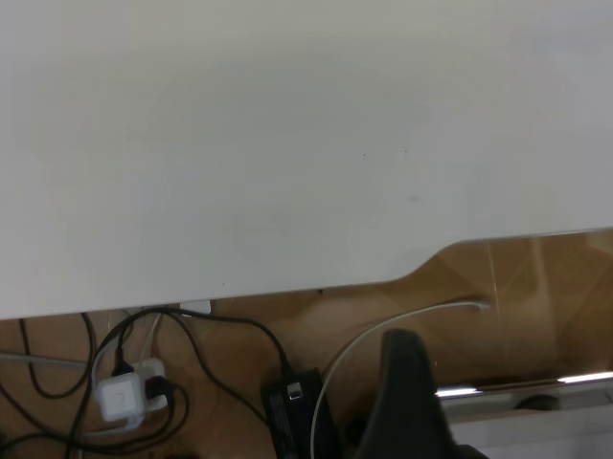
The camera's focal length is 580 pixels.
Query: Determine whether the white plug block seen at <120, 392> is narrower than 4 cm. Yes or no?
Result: no
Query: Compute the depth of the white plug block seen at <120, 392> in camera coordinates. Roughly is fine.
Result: Its depth is about 127 cm.
